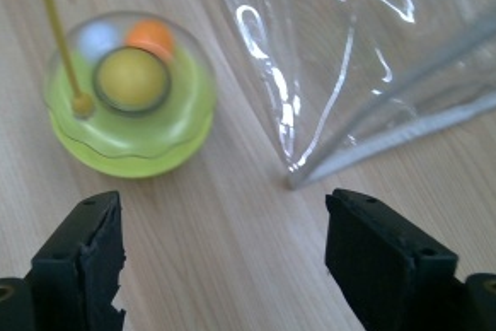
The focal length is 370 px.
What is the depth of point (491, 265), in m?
0.254
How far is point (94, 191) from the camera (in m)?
0.223
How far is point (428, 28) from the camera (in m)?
0.284
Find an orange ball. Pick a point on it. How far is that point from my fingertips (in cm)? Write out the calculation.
Where the fingertips would meet: pixel (224, 210), depth ~ 11.2 cm
Orange ball: pixel (149, 36), depth ~ 18.4 cm
Ahead = object depth - fingertip depth = 18.4 - 11.2 = 7.2 cm
Right of the fingertips ~ -3.2 cm
Down from the fingertips ~ -8.2 cm
Straight-line distance = sqrt(ahead**2 + right**2 + down**2) = sqrt(7.2**2 + (-3.2)**2 + (-8.2)**2) = 11.4 cm
